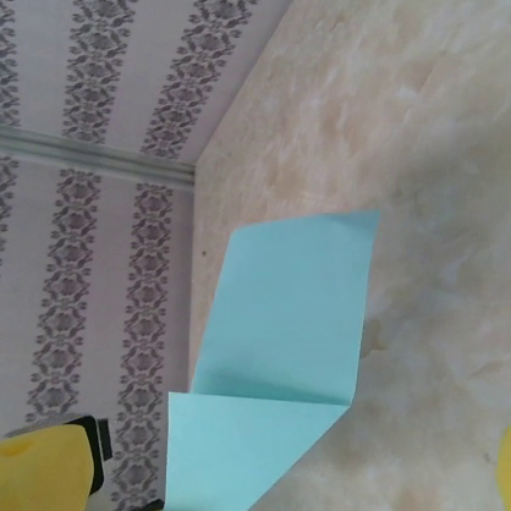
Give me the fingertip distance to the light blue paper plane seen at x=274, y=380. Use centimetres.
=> 11.9
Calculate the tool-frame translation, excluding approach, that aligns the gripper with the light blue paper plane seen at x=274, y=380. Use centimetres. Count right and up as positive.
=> [-0.8, -6.4]
